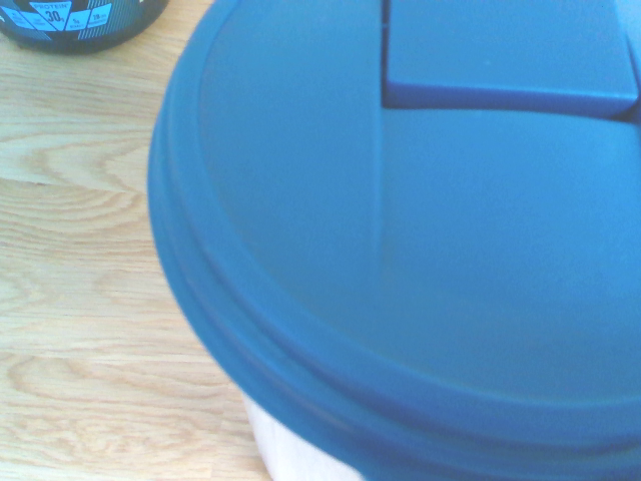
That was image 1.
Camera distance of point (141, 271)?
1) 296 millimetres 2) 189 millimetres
1
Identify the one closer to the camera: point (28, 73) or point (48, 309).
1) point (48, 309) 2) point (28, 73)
1
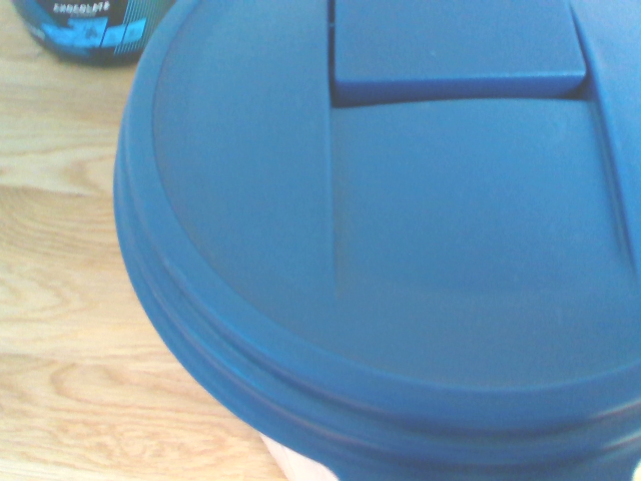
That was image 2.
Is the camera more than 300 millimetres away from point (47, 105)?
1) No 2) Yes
2
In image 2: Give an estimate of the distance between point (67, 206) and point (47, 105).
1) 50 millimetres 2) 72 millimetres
2
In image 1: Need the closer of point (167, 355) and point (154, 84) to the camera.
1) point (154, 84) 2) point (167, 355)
2
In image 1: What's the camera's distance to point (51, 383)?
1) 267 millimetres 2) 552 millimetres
1
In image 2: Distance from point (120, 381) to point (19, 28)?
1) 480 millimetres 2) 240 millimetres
2
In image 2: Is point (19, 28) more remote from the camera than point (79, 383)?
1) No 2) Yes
2
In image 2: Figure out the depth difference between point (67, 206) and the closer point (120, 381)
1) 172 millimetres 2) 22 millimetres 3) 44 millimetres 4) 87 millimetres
3
